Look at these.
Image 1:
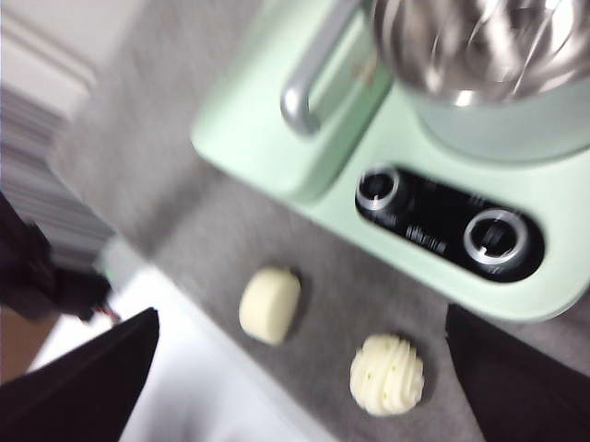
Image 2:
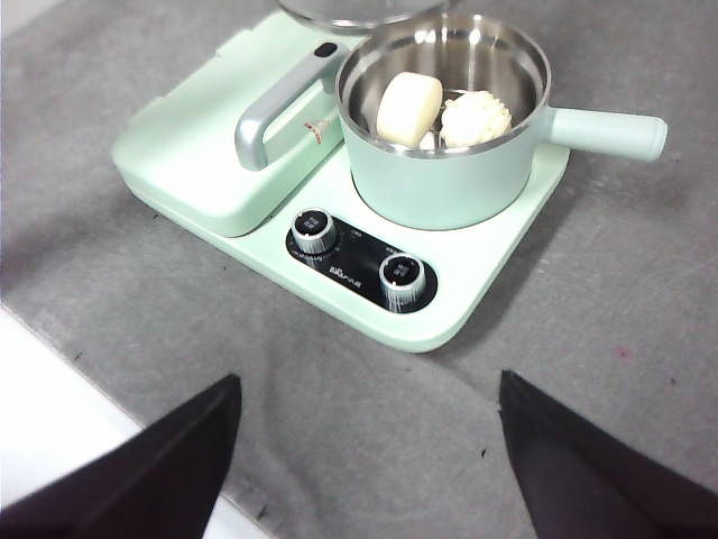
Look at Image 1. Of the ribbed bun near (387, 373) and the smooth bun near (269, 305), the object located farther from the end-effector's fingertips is the smooth bun.
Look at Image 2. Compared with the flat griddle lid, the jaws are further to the right in the image.
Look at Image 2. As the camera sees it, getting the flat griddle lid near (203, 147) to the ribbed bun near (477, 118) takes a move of 22.1cm to the right, 0.6cm up and 6.7cm back.
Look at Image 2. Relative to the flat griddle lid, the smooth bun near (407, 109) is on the right in the image.
